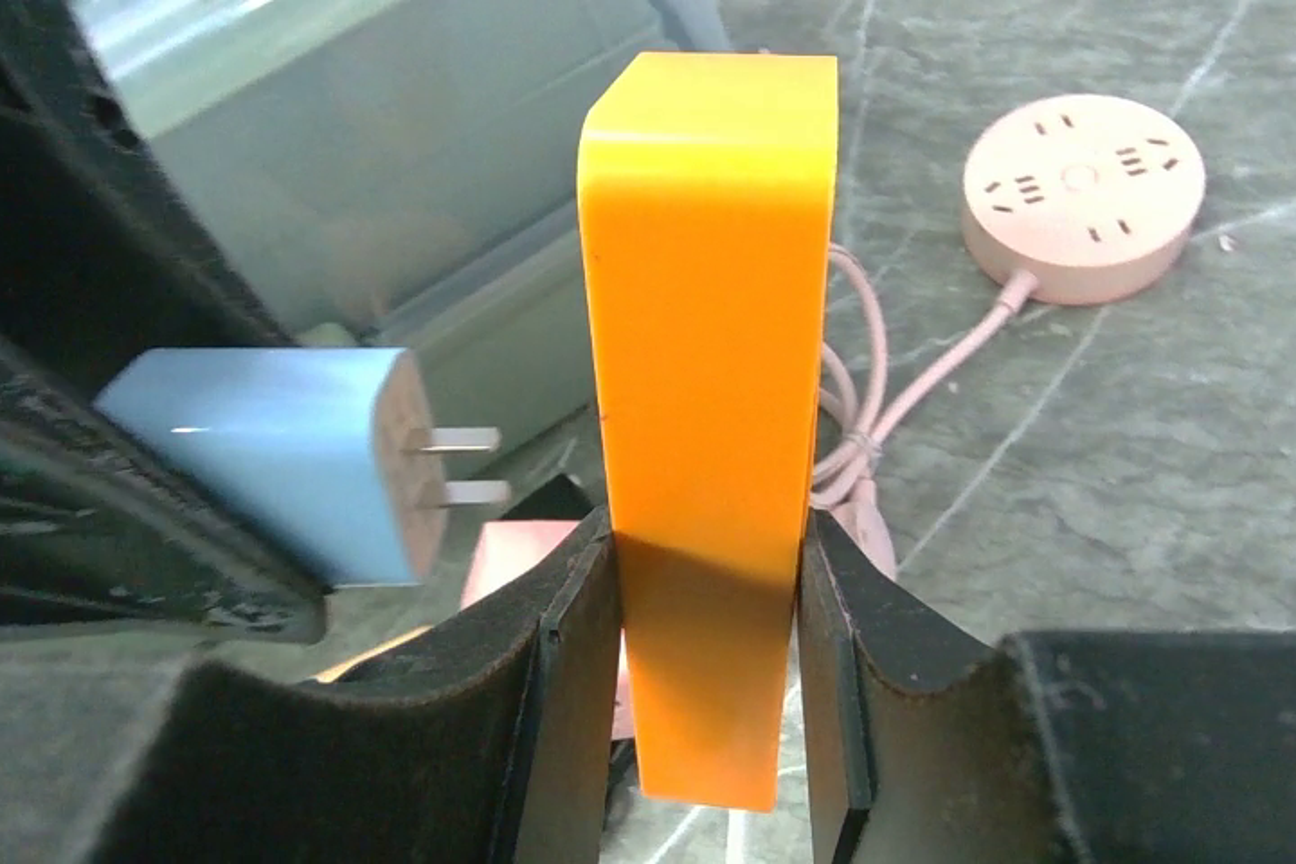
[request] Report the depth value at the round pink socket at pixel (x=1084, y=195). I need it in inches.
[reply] 13.4 in
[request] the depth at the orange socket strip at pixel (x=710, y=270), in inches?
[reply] 3.9 in
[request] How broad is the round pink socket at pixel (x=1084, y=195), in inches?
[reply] 3.9 in
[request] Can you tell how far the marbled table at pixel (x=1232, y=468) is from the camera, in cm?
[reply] 30.4 cm
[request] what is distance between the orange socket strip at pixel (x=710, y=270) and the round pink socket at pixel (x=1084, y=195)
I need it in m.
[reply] 0.297 m
